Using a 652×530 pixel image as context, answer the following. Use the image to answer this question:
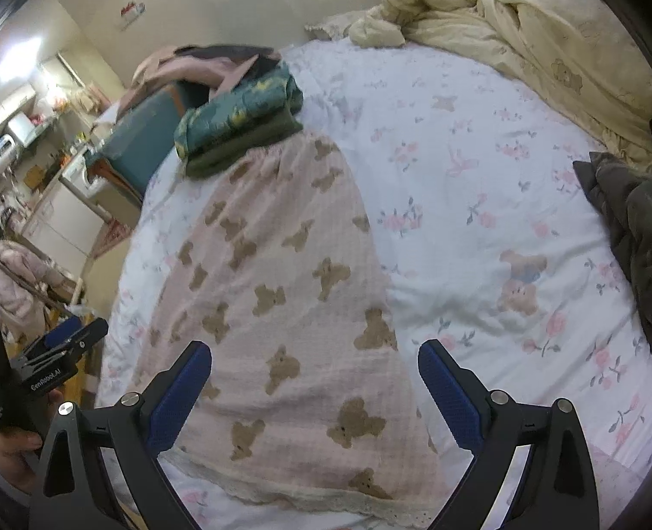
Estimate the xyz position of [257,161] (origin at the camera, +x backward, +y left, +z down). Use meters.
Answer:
(-0.408, 0.113, -0.173)

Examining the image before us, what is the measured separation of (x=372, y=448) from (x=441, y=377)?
120 mm

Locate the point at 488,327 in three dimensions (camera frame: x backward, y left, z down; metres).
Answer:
(-0.194, -0.140, 0.053)

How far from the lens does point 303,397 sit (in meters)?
0.206

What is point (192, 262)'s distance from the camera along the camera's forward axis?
350mm

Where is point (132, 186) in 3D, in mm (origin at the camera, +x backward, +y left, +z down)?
(-514, 482, -201)

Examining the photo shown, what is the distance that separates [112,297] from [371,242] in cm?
182.9

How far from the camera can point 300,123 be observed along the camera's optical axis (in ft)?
1.546

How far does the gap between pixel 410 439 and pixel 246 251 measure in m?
0.272

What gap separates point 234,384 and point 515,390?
259 millimetres

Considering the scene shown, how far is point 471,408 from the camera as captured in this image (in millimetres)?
62

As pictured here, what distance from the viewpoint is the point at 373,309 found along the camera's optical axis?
0.757 ft

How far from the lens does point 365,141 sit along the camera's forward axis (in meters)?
0.382

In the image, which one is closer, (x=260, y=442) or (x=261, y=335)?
(x=260, y=442)

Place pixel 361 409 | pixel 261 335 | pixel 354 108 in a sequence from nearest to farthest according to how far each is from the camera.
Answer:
pixel 361 409, pixel 261 335, pixel 354 108

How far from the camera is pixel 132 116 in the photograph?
1.712 feet

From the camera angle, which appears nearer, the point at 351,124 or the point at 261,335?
the point at 261,335

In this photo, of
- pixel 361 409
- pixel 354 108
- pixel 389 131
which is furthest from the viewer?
pixel 354 108

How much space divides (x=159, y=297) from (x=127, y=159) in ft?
1.407

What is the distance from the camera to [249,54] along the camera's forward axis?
0.844 meters

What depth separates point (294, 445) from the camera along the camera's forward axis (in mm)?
184

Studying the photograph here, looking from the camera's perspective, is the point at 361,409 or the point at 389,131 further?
the point at 389,131

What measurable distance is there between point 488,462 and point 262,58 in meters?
1.160
